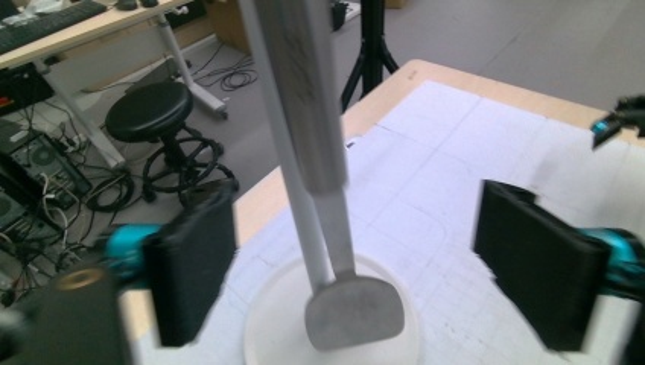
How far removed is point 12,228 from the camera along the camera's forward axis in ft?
3.924

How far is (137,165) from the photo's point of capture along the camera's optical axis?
1.609 m

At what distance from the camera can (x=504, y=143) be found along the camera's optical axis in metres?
0.582

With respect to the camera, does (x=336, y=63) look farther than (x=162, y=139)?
Yes

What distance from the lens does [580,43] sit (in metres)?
1.920

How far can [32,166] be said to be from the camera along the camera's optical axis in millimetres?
1280

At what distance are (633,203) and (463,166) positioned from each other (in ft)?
0.777

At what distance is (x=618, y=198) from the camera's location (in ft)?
1.592

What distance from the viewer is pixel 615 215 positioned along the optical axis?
0.467 meters

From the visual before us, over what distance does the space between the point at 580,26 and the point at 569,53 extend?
0.356 meters

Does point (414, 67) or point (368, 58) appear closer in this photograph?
point (414, 67)

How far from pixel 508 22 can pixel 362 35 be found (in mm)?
1310

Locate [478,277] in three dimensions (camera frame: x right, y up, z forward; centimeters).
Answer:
(20.2, -12.4, 42.7)

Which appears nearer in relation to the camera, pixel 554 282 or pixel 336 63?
pixel 554 282

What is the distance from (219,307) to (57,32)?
129.6cm

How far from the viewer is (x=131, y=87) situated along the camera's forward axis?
194.5 cm

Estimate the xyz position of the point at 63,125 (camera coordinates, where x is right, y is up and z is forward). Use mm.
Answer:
(-1438, 316, 1812)

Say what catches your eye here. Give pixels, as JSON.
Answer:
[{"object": "pole", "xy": [294, 183]}, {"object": "spatula", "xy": [353, 312]}]
